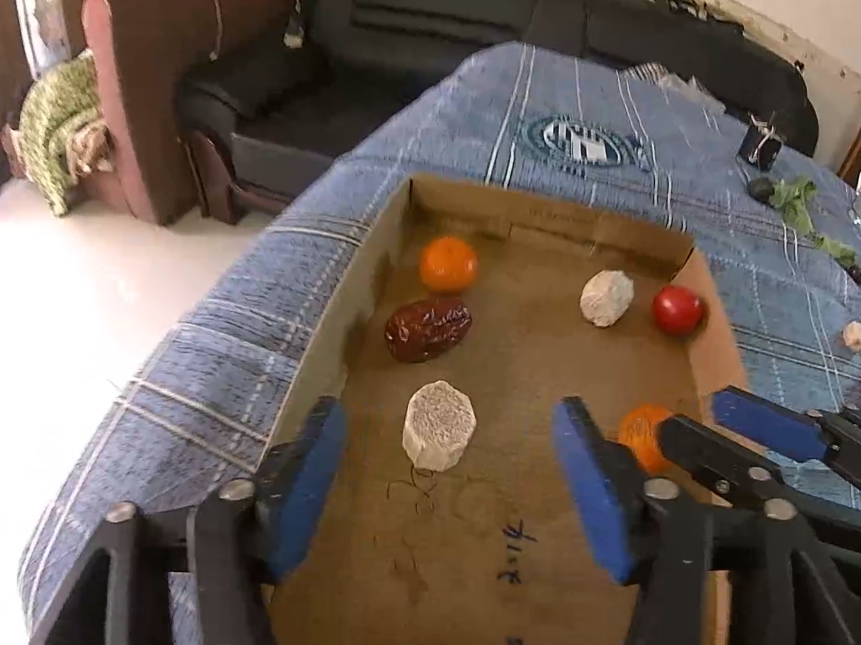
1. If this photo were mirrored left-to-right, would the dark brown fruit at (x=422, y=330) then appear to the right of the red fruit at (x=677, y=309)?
yes
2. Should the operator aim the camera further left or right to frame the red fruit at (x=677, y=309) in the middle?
right
